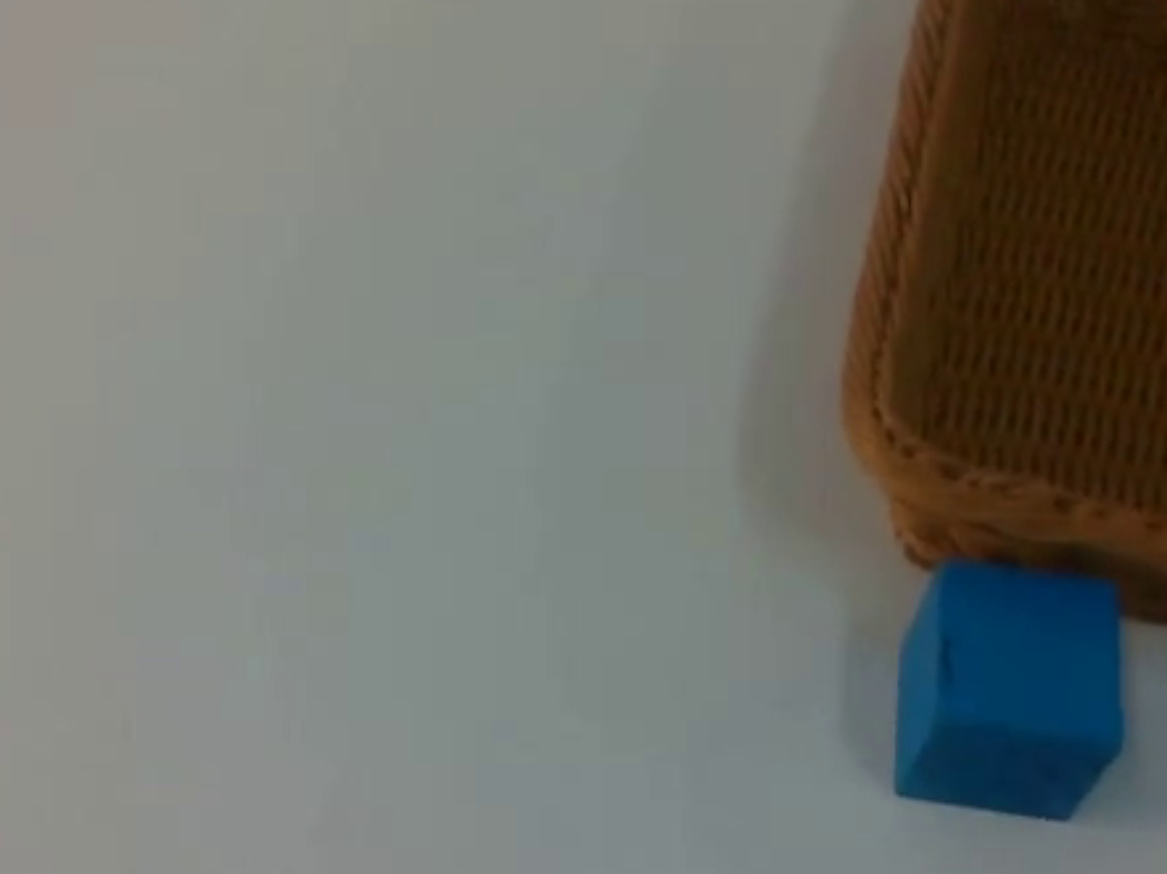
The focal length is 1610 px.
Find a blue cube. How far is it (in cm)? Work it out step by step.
Location: (1009, 706)
Edges: (995, 808), (1030, 570)
Size in the image = √((1030 - 995)² + (808 - 570)²) = 241 px
Real size ≈ 6.6 cm
Depth = focal length × real size / size in the image = 1610 × 6.6 / 241 = 44.1 cm
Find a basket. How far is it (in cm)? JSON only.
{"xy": [1149, 331], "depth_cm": 53.9}
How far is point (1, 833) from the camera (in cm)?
43.2
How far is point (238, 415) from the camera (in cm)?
50.7
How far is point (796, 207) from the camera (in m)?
0.57
